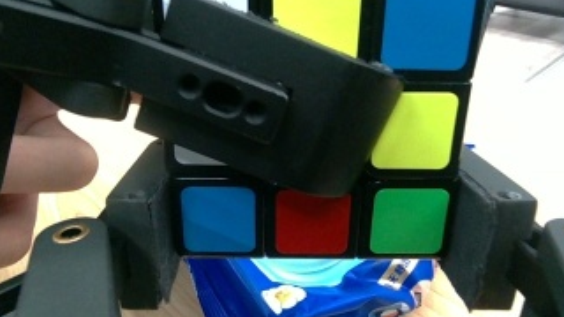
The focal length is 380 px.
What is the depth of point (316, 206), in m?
0.08
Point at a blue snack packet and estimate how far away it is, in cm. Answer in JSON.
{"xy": [277, 302], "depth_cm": 15.8}
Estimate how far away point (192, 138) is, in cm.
6.2
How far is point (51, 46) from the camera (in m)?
0.05
